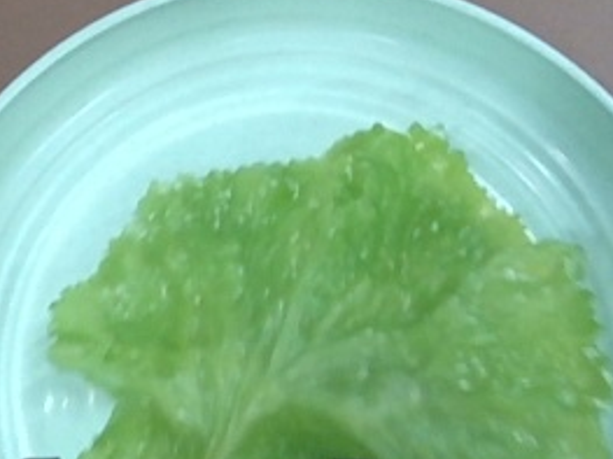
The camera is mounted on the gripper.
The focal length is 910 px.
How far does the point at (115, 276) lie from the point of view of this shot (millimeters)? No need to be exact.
215 millimeters
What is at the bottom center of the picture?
It is a green lettuce leaf.
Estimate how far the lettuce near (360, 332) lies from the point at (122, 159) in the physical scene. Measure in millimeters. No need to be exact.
76 millimeters
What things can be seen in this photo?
A lettuce leaf, a pale green plate and a brown surface are in view.
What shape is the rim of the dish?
The rim is round.
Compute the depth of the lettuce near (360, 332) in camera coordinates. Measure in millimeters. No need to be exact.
202 millimeters
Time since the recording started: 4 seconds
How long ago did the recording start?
The recording started 4 seconds ago.
